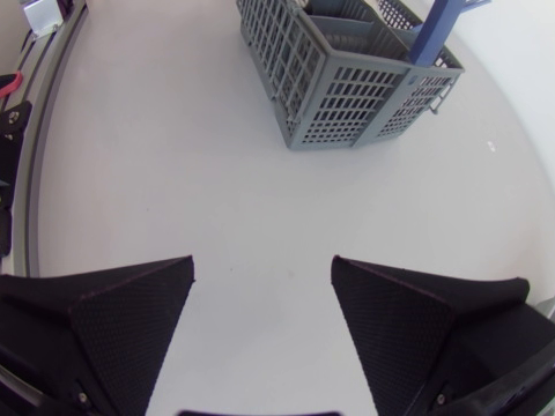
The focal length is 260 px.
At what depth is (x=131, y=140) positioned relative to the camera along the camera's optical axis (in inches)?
8.34

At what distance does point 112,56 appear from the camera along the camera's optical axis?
0.800ft

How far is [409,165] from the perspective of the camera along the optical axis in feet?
0.860

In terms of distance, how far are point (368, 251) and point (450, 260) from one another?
10.8 centimetres

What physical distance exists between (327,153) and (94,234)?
223mm

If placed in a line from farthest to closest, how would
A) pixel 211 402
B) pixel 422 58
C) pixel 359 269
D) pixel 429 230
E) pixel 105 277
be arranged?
pixel 429 230
pixel 211 402
pixel 422 58
pixel 359 269
pixel 105 277

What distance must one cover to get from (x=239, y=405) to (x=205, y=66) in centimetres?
33.1

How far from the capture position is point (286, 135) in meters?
0.232

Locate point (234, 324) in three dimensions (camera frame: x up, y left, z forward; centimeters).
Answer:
(-8.6, 3.1, 18.0)

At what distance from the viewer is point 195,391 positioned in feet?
0.511

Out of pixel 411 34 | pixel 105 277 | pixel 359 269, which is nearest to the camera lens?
pixel 105 277

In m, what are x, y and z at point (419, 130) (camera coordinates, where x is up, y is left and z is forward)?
(0.096, -0.180, 0.287)

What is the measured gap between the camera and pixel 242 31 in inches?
10.98

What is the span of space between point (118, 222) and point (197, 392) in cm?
14.9

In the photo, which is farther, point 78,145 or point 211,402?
point 78,145

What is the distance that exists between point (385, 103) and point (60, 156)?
0.300 m

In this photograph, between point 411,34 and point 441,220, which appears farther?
point 441,220

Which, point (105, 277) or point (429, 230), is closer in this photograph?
point (105, 277)

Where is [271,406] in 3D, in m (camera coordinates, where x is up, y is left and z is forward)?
(-0.154, 0.003, 0.161)

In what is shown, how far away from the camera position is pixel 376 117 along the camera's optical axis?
195 millimetres

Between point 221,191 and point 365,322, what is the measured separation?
160 millimetres

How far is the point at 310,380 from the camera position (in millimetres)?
174

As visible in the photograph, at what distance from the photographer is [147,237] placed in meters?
0.188
